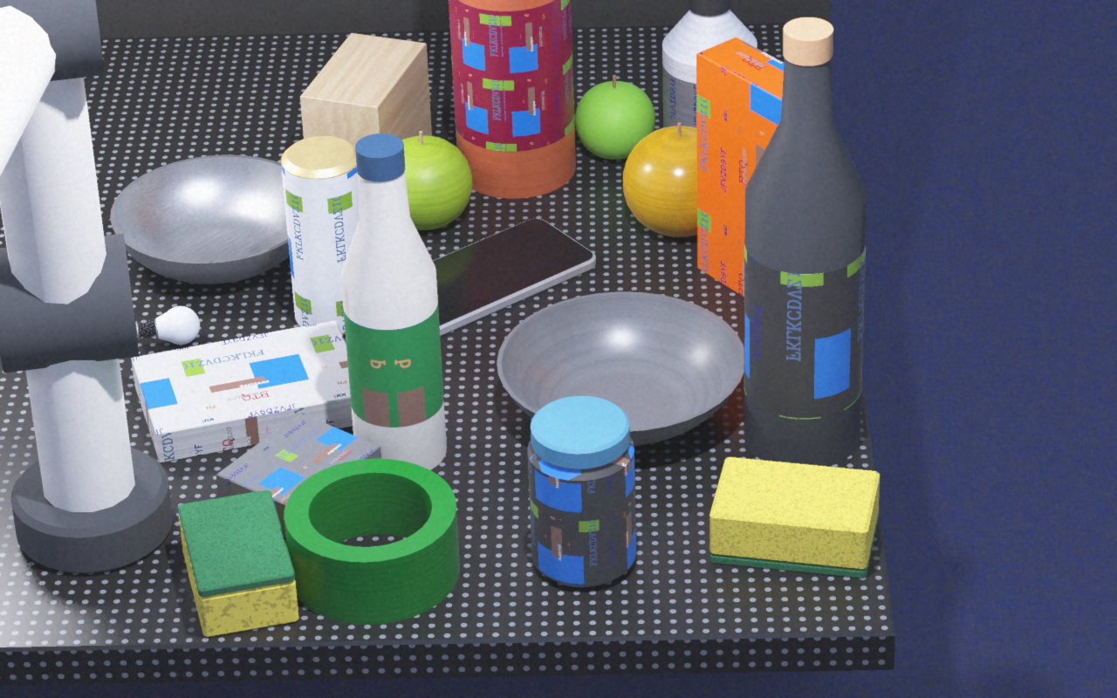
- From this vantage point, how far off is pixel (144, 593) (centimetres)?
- 199 cm
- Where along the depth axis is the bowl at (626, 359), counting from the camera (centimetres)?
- 218 cm
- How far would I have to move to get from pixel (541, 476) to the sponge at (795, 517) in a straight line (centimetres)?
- 16 cm
